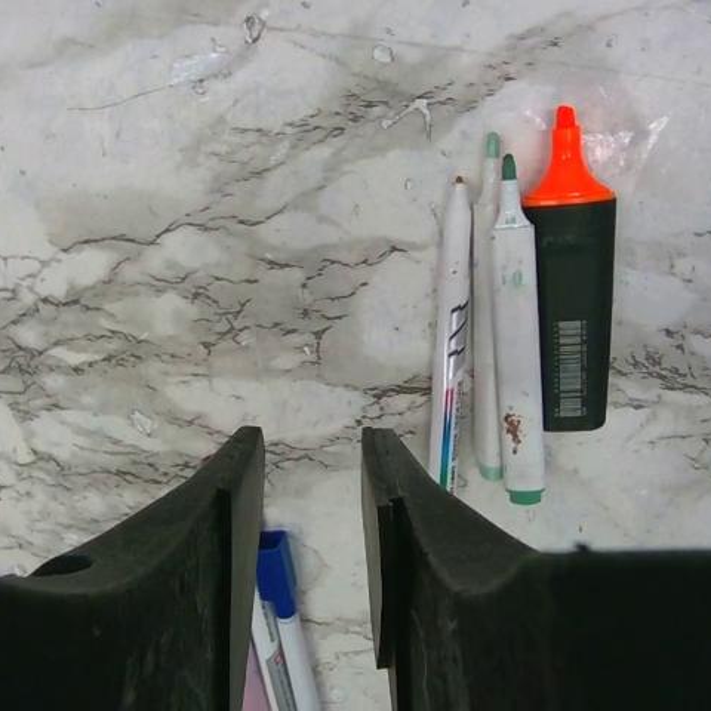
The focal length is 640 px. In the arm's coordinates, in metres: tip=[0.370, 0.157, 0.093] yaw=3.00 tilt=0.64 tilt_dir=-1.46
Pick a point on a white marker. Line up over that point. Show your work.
White marker: at (520, 396)
Where the gripper would land: (363, 355)
Error right in the image ≈ 0.052 m
Error up in the image ≈ -0.008 m
Image right, in the arm's axes = (cos(yaw), sin(yaw)) = (cos(3.00), sin(3.00)) = (-0.990, 0.141)
Image up, in the arm's axes = (-sin(yaw), cos(yaw)) = (-0.141, -0.990)
Move = error right · image right + error up · image up = 0.052 · (-0.990, 0.141) + (-0.008) · (-0.141, -0.990) = (-0.050, 0.015) m
Goal = tip + move = (0.370, 0.157) + (-0.050, 0.015) = (0.320, 0.172) m
Length of the move = √((-0.050)² + 0.015²) = 0.052 m
Already lined up (within 0.02 m)? 0.052 ≥ 0.02, so no
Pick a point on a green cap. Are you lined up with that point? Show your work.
Green cap: at (520, 496)
Where the gripper would land: (363, 355)
Error right in the image ≈ 0.055 m
Error up in the image ≈ -0.044 m
Image right, in the arm's axes = (cos(yaw), sin(yaw)) = (cos(3.00), sin(3.00)) = (-0.990, 0.141)
Image up, in the arm's axes = (-sin(yaw), cos(yaw)) = (-0.141, -0.990)
Move = error right · image right + error up · image up = 0.055 · (-0.990, 0.141) + (-0.044) · (-0.141, -0.990) = (-0.048, 0.051) m
Goal = tip + move = (0.370, 0.157) + (-0.048, 0.051) = (0.322, 0.208) m
Length of the move = √((-0.048)² + 0.051²) = 0.070 m
Lined up (within 0.02 m)? 0.070 ≥ 0.02, so no
